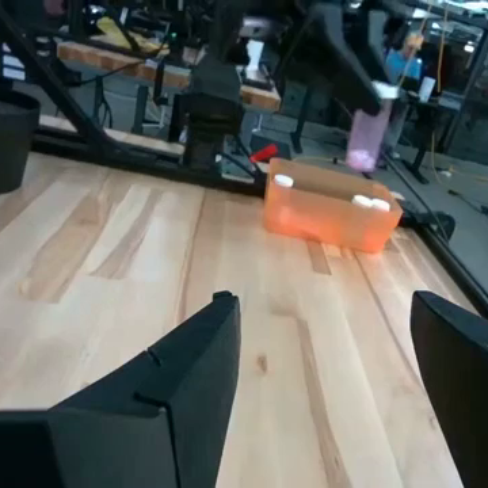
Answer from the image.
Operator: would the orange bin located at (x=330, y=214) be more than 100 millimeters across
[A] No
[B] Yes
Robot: B
